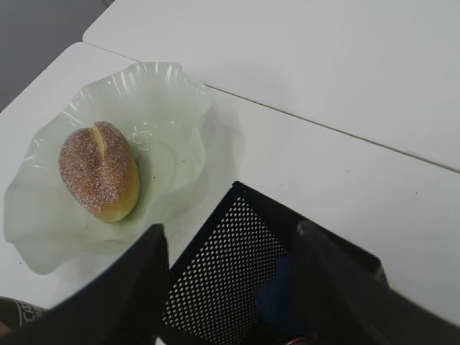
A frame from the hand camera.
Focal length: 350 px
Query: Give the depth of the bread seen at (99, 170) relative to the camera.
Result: around 305 mm
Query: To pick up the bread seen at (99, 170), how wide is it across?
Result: around 64 mm
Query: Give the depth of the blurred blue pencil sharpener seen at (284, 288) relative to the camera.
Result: around 208 mm
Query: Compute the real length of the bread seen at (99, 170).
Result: around 94 mm
